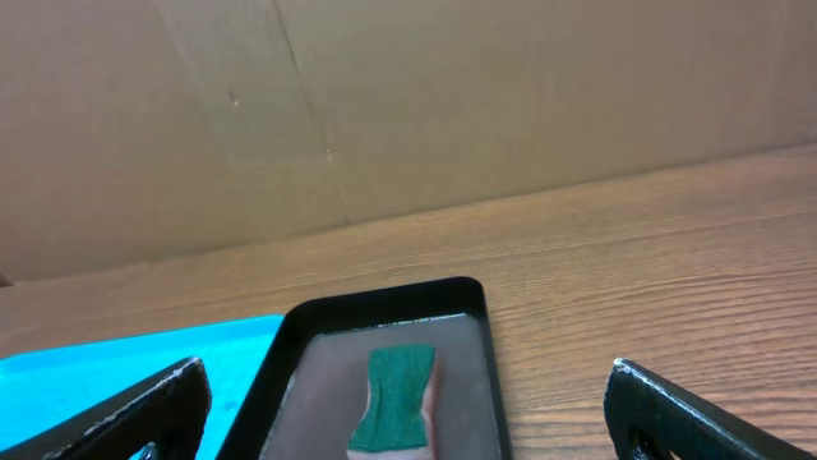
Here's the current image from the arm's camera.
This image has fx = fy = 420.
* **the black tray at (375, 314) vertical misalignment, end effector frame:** down by 17.2 cm
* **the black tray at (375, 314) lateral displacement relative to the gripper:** left by 3.0 cm
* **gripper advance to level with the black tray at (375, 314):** 25.9 cm
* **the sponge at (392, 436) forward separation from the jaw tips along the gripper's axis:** 11.3 cm
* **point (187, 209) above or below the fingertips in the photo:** above
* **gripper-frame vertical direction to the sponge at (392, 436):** down
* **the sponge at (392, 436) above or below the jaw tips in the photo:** below
